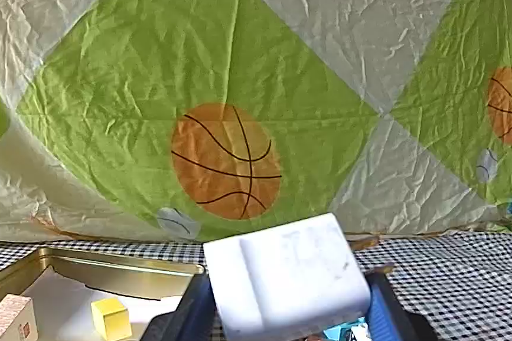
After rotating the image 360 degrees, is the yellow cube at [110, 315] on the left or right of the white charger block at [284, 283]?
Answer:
left
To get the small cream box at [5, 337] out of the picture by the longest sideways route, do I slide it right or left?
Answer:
right
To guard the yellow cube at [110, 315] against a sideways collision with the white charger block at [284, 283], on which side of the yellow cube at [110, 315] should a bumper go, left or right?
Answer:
right
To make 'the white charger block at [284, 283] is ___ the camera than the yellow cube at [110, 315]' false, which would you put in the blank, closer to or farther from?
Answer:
farther from
